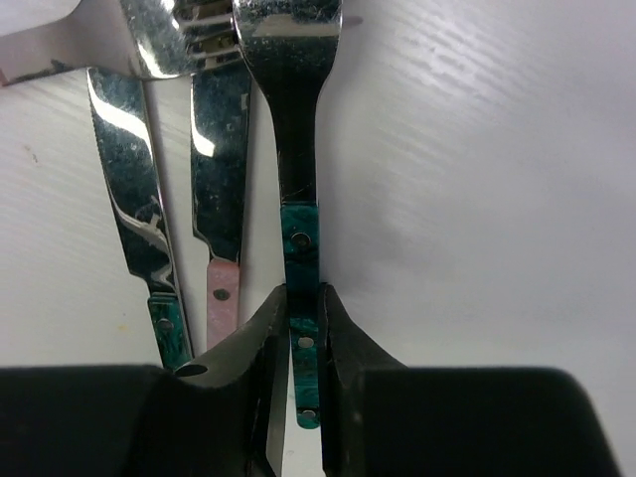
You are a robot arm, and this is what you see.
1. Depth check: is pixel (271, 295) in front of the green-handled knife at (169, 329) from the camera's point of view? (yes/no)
Yes
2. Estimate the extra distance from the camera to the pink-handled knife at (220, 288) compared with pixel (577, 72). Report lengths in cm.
Along the optical axis, the pink-handled knife at (220, 288) is offset behind pixel (577, 72) by 4 centimeters.
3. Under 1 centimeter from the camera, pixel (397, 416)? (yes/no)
No
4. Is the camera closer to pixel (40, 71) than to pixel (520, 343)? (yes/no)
Yes
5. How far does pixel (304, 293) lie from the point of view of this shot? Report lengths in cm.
The photo places pixel (304, 293) at a depth of 14 centimeters.
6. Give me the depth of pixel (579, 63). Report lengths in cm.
Relative to the camera, pixel (579, 63) sits at a depth of 11 centimeters.
